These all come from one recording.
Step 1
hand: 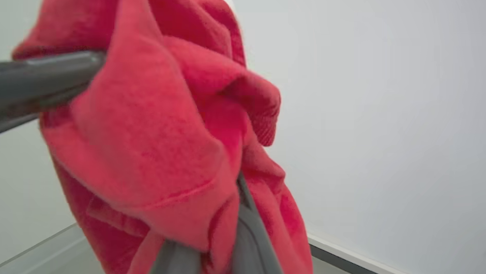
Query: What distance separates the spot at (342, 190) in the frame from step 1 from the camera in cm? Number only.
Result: 64.7
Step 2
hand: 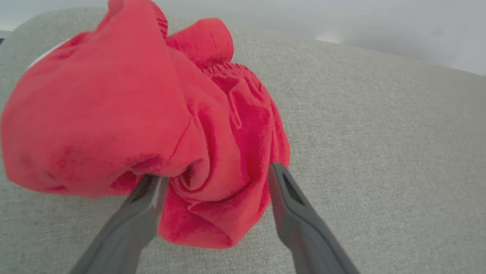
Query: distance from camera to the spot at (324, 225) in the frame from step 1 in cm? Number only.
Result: 71.2
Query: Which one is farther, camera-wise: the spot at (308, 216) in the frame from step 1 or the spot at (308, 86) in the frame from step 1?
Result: spot at (308, 216) in the frame from step 1
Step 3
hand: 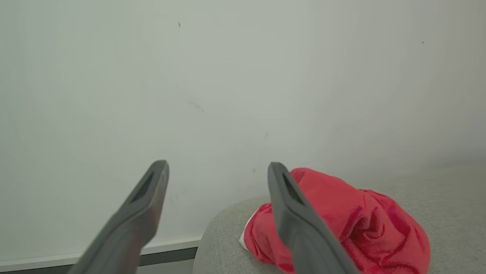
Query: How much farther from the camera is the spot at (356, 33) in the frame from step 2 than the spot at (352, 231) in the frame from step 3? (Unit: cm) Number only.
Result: 34.3
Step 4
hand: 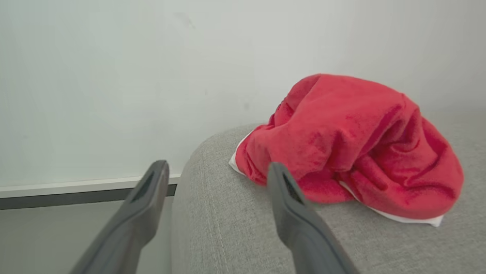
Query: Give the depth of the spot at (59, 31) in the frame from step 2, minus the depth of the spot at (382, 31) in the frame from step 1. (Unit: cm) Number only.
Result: -32.3
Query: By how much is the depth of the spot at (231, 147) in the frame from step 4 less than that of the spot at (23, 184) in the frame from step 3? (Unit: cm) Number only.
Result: 21.5
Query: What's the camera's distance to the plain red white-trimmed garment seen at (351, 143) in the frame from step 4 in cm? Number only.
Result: 15.3
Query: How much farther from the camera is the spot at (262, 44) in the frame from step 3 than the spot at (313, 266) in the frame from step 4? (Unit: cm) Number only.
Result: 46.4
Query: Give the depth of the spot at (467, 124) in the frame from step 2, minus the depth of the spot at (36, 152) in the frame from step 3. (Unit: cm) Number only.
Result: -21.0
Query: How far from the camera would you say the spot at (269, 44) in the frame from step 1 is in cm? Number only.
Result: 63.4
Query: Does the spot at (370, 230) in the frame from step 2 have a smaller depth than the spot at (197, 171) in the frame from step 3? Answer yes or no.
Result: Yes.
